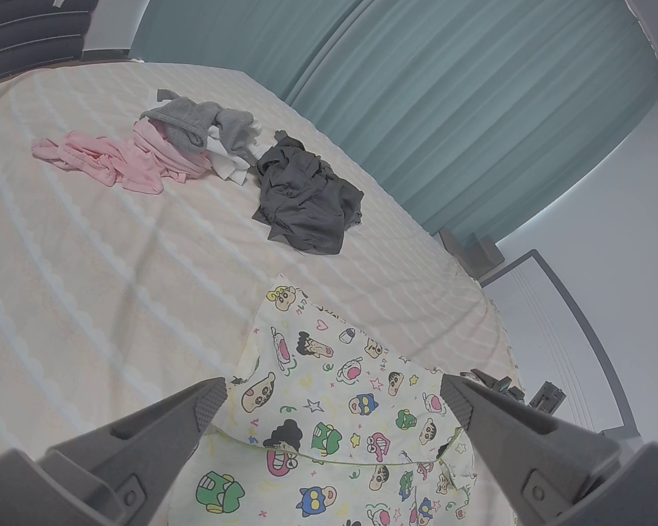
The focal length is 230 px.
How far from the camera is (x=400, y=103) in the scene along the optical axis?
1.17 m

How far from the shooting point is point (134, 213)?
10.87 inches

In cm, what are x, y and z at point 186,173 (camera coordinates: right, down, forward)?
(-26.0, -16.6, 36.8)

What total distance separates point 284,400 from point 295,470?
0.09 m

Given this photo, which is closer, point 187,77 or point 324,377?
point 324,377

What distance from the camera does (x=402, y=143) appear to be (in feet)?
4.28

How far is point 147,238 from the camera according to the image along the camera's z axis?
0.27m

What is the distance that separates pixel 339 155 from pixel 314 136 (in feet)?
0.48

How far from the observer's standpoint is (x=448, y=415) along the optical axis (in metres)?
0.38

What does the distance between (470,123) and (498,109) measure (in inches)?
8.01

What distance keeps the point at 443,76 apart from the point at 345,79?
57.1cm

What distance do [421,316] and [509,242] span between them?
129.8 centimetres

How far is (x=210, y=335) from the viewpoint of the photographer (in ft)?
0.86

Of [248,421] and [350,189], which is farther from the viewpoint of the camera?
[350,189]

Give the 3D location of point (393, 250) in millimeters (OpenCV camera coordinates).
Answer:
(223, -46, 789)

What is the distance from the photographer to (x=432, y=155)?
129.7 cm

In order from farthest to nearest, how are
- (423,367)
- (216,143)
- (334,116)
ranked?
(334,116) > (423,367) > (216,143)

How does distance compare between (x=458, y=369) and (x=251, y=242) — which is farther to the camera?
(x=458, y=369)

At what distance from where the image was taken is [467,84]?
99.5 centimetres

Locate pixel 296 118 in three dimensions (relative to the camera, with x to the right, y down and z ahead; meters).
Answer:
(-0.158, -0.708, 1.017)

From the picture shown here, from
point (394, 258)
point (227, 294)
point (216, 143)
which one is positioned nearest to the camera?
point (227, 294)

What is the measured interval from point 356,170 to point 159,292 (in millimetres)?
1020

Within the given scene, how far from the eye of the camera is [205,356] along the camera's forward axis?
243mm
